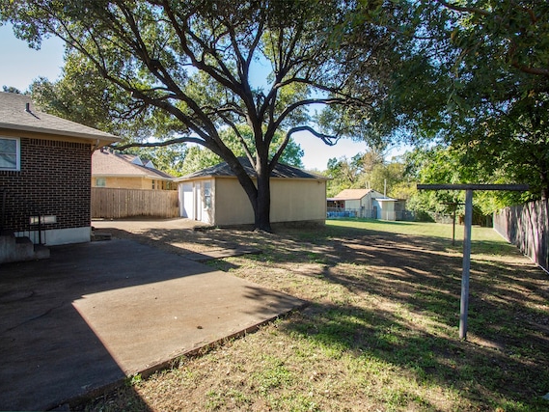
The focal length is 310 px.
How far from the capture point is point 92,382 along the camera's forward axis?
261 centimetres

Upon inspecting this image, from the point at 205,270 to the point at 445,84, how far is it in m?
5.69

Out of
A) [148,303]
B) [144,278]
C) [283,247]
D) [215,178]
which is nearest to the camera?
[148,303]

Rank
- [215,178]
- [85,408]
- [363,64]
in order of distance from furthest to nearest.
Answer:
[215,178] > [363,64] > [85,408]

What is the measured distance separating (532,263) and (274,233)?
9333 millimetres

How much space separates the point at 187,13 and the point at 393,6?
21.3 ft

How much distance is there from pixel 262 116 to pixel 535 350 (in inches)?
495

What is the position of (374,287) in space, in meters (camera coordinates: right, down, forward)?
(1.99, 1.61, 6.09)

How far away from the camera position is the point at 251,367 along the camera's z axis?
9.90 ft

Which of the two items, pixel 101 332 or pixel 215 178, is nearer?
pixel 101 332

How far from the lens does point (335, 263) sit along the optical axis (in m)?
8.09

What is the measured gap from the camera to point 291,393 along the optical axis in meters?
2.63

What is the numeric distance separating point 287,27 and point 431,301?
10.3 meters

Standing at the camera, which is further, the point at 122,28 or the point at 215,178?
the point at 215,178

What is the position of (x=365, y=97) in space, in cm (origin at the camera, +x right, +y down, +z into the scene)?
(345, -412, 1173)

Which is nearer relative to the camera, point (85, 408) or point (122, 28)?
point (85, 408)

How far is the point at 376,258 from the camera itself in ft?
30.6

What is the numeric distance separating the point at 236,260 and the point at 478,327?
514 centimetres

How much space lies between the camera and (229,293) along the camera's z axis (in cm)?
514

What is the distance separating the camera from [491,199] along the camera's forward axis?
20245 mm

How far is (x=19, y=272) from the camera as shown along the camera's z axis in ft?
19.7

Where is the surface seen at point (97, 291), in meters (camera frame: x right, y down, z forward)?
(-2.89, 1.41, 4.99)

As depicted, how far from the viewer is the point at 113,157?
80.4 ft
